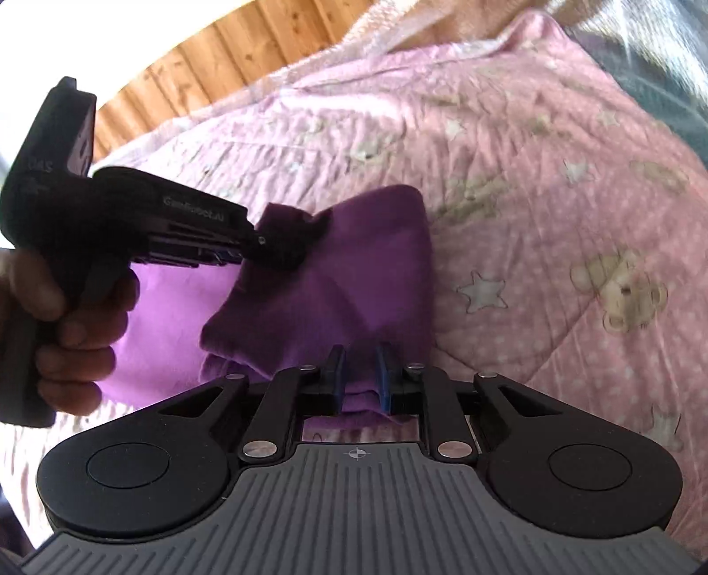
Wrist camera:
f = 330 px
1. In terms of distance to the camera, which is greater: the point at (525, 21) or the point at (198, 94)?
The point at (198, 94)
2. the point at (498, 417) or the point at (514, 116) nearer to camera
The point at (498, 417)
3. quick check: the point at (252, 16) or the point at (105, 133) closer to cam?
The point at (252, 16)
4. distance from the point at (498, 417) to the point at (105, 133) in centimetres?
97.1 cm
